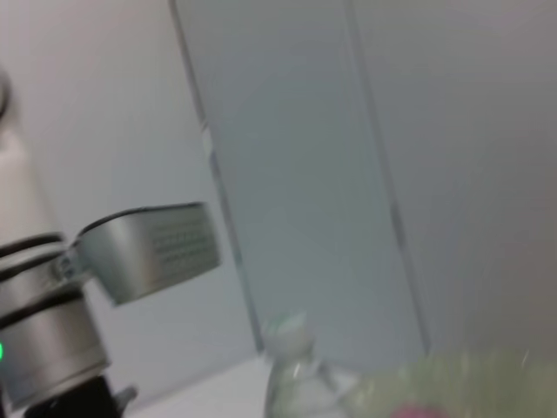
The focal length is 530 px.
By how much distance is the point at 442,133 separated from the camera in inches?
20.45

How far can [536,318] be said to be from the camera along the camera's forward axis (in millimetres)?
484

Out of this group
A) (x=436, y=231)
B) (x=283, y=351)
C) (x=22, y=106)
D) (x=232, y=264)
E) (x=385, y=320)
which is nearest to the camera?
(x=283, y=351)

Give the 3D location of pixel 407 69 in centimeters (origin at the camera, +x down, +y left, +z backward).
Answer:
(-14.3, -12.5, -53.7)

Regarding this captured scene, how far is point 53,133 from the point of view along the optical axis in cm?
79.9

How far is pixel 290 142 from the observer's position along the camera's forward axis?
28.70 inches

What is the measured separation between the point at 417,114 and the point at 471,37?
0.09 metres

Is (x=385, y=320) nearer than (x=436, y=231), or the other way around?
(x=436, y=231)

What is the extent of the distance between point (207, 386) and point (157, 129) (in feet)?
1.39

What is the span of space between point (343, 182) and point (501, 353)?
0.863 feet

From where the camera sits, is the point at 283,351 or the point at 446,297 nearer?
the point at 283,351

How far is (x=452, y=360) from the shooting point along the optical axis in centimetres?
54.6

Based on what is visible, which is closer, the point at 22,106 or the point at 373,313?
the point at 373,313

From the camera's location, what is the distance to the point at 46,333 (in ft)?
0.99

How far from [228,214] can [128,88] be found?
0.27 m

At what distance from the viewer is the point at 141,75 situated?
34.44 inches

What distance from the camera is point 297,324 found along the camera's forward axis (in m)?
0.34

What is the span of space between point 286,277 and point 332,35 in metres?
0.37

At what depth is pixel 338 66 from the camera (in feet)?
2.02

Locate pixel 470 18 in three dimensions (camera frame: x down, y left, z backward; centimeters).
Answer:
(-16.8, -16.3, -46.7)

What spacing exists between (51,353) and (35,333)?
1.4 cm

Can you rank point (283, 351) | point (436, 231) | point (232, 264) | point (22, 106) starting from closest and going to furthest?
point (283, 351) < point (436, 231) < point (22, 106) < point (232, 264)

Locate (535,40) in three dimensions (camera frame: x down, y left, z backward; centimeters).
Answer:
(-13.6, -20.1, -42.6)
